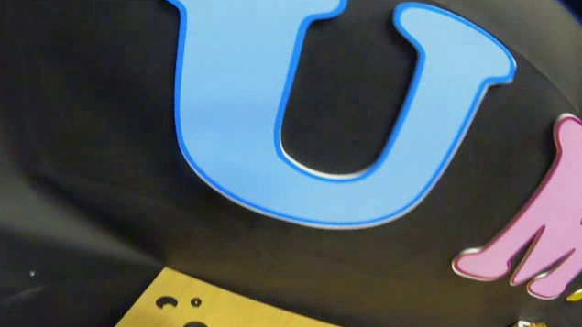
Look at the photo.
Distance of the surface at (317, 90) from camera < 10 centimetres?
no

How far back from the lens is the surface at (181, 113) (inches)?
about 11.9 inches

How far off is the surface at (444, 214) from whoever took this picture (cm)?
about 32.6 centimetres

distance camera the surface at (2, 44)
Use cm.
about 24.8 centimetres

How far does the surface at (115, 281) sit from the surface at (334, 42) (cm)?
about 68.5 centimetres

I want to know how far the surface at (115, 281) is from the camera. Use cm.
about 53.7 centimetres

